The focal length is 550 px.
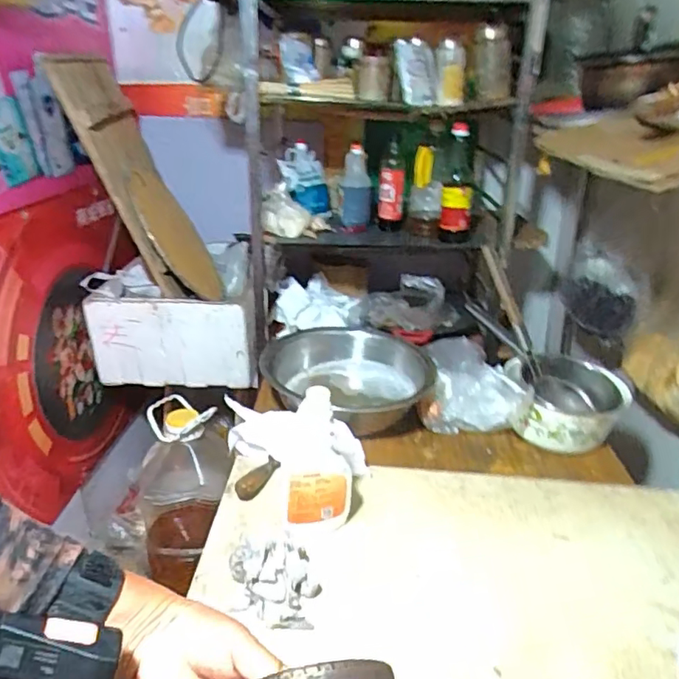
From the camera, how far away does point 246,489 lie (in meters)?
0.798

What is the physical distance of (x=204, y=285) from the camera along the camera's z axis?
1.695 meters

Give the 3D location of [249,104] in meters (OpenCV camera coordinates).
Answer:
(-0.209, -0.545, 1.273)

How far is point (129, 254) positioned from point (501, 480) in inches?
50.03

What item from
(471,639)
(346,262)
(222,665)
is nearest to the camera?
(222,665)

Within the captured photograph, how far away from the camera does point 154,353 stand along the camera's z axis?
4.924 feet

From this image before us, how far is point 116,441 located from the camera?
1719 mm

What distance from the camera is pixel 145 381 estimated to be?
1560mm

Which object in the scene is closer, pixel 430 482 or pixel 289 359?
pixel 430 482

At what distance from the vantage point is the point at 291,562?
2.166 feet

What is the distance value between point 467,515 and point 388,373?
374mm

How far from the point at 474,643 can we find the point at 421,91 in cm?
128.8

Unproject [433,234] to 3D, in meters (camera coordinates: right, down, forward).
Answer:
(0.246, -0.275, 1.438)

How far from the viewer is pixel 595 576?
2.347 feet

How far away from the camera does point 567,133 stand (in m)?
1.034

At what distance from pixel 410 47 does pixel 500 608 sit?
1276 millimetres

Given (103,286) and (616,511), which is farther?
(103,286)

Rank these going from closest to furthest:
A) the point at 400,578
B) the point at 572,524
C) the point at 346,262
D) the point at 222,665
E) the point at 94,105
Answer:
the point at 222,665 < the point at 400,578 < the point at 572,524 < the point at 94,105 < the point at 346,262

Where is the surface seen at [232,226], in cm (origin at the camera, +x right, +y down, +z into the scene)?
(-38.8, -40.6, 198.5)

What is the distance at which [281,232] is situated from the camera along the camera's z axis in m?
1.437

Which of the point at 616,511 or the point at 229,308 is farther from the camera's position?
the point at 229,308

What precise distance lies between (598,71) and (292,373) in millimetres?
848

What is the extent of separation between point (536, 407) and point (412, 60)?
943 mm
